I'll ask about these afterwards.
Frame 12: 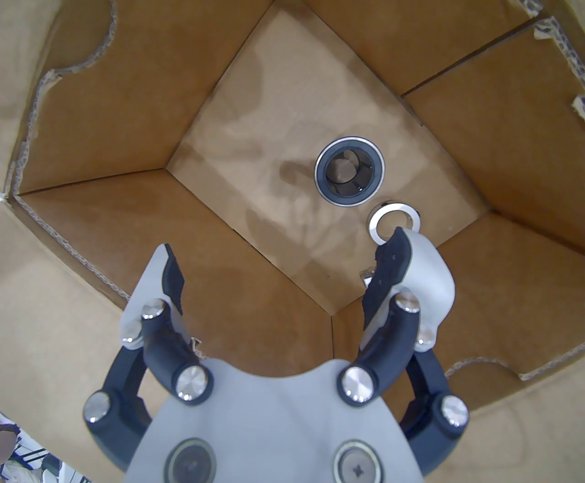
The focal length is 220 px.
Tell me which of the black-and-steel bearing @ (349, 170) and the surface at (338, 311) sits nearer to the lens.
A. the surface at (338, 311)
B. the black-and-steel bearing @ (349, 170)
B
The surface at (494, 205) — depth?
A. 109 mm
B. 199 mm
B
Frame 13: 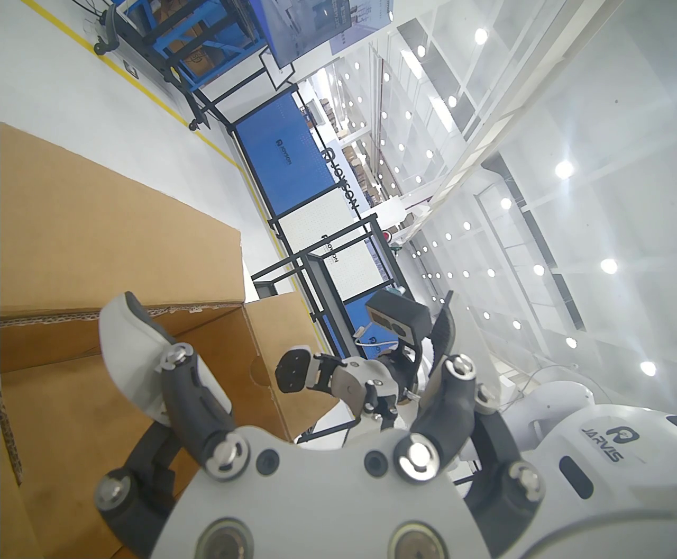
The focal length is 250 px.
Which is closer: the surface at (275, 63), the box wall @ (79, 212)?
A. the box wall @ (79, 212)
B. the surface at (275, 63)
A
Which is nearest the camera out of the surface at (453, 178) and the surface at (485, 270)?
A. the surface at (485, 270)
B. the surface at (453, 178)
B
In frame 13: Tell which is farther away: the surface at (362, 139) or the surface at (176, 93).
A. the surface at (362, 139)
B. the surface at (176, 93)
A
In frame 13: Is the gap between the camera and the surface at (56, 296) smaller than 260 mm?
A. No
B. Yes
B
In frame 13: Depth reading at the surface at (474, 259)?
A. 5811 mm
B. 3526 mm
A
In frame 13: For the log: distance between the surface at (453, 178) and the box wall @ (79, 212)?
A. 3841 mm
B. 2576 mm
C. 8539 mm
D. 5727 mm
D
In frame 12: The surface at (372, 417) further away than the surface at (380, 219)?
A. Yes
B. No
B
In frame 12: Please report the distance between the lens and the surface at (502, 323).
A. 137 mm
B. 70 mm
A
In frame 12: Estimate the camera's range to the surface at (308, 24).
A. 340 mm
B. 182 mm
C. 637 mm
B
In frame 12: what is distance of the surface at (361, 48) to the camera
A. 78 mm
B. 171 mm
B
